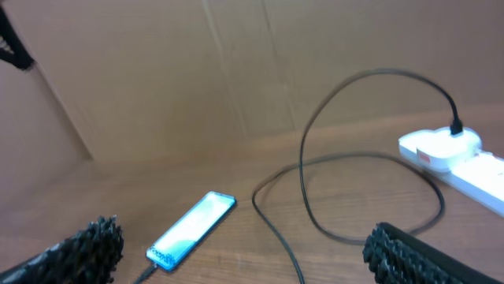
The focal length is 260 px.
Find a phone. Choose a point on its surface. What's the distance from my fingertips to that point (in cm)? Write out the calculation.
Where the fingertips would meet: pixel (248, 235), depth ~ 9.5 cm
Phone: pixel (183, 237), depth ~ 41.0 cm
Ahead = object depth - fingertip depth = 41.0 - 9.5 = 31.5 cm
Right of the fingertips ~ -10.7 cm
Down from the fingertips ~ 12.0 cm
Total distance = sqrt(ahead**2 + right**2 + down**2) = sqrt(31.5**2 + (-10.7)**2 + 12.0**2) = 35.4 cm
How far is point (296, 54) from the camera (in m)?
0.575
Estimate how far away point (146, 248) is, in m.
0.427
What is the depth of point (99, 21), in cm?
70.9
